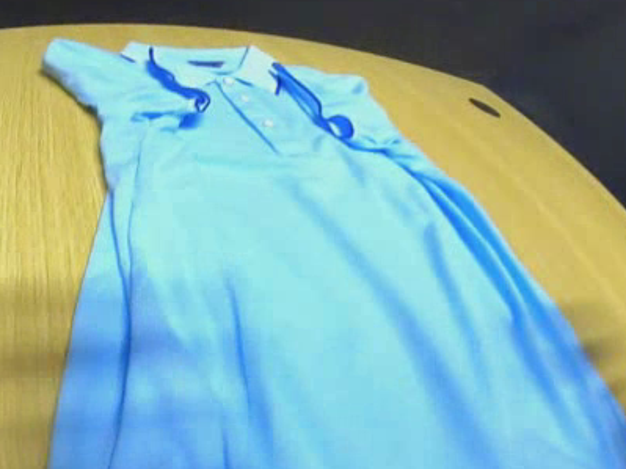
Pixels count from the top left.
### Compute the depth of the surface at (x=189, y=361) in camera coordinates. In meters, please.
Approx. 0.204 m

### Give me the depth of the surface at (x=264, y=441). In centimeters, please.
Approx. 18.7 cm

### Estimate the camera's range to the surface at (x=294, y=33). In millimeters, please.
Approx. 704 mm

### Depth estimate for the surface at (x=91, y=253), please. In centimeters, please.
Approx. 24.2 cm

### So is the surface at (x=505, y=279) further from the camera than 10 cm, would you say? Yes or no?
Yes

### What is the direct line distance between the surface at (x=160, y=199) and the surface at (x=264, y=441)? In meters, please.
Approx. 0.171 m

